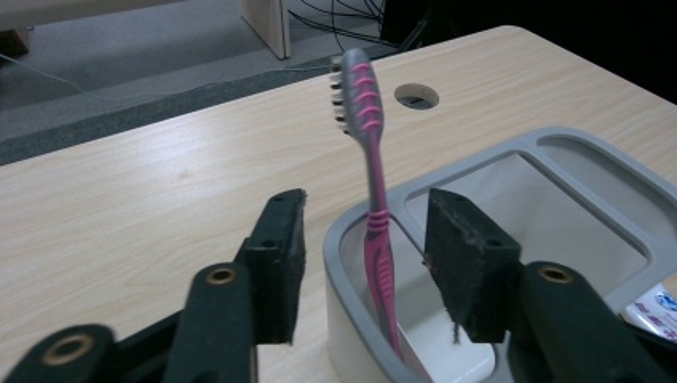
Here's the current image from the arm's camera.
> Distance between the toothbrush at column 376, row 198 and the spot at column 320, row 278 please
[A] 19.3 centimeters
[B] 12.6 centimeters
[B]
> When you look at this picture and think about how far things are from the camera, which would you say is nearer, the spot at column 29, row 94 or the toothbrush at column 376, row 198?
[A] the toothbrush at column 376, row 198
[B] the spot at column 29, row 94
[A]
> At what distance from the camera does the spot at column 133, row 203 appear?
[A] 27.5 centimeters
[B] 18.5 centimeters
[A]
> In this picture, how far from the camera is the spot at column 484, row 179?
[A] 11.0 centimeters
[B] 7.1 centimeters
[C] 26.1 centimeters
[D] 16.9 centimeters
[D]
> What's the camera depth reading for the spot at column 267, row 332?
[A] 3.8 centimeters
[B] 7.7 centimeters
[B]
